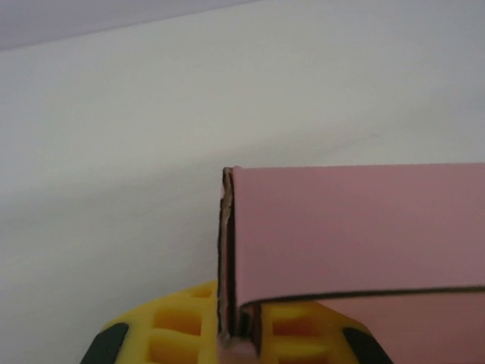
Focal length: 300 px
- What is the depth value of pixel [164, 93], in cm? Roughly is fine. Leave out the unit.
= 27
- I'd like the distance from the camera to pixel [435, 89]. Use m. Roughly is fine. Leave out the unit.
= 0.25
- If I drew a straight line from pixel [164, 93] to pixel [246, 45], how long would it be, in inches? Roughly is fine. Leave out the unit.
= 4
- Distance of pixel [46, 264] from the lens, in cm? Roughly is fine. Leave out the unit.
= 17
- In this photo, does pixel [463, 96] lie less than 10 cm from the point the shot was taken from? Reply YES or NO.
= NO
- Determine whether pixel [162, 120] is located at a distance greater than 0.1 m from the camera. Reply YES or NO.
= YES
